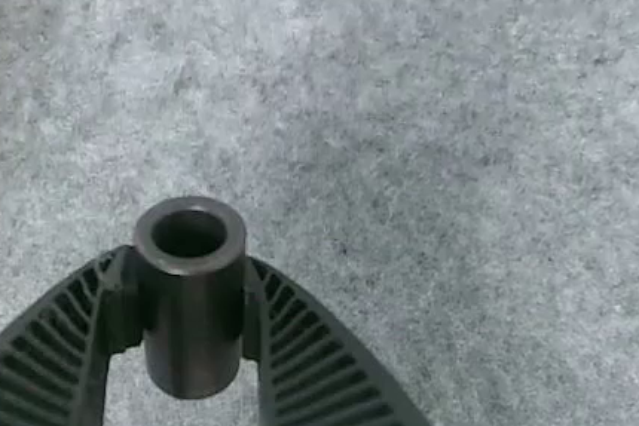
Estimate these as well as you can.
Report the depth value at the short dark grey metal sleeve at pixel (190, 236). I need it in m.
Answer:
The short dark grey metal sleeve at pixel (190, 236) is at a depth of 0.125 meters.
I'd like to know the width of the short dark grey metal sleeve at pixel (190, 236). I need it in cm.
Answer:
Measured across, the short dark grey metal sleeve at pixel (190, 236) comes to 1.8 centimeters.
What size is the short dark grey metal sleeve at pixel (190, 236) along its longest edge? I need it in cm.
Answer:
The length of the short dark grey metal sleeve at pixel (190, 236) is about 3.9 centimeters.
